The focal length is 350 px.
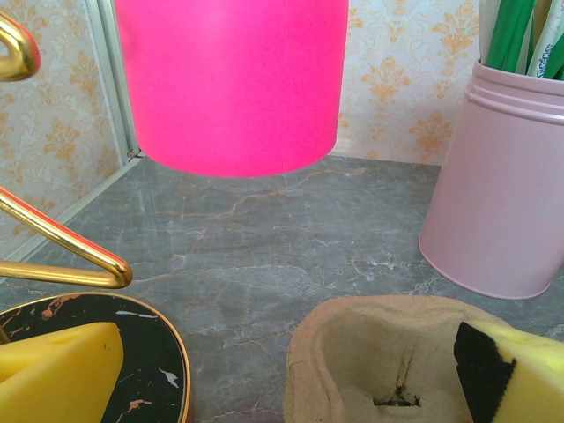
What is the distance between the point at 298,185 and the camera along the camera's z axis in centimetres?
40.1

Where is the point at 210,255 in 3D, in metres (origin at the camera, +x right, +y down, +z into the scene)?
(-0.057, 0.036, 0.295)

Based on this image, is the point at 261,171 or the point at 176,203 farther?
the point at 176,203

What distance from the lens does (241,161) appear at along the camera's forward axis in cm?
11.5

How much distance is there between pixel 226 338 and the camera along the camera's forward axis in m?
0.23

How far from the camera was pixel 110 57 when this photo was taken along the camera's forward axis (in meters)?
0.46

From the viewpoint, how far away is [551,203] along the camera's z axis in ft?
0.72

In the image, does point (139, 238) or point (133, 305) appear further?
point (139, 238)

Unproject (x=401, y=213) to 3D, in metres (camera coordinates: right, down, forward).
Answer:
(0.128, 0.001, 0.359)

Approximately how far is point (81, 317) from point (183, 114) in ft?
0.55

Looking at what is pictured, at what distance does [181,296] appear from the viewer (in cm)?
25.5

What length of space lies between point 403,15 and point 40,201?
466mm

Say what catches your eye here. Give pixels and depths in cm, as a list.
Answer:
- moulded pulp cup carrier [370, 361]: 15.3 cm
- grey marbled worktop [264, 238]: 31.6 cm

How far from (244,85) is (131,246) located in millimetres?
241

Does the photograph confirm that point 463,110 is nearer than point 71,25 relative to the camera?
Yes

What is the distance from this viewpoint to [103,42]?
1.454 feet

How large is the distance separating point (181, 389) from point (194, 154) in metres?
0.13

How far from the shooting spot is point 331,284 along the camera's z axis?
27.1 cm
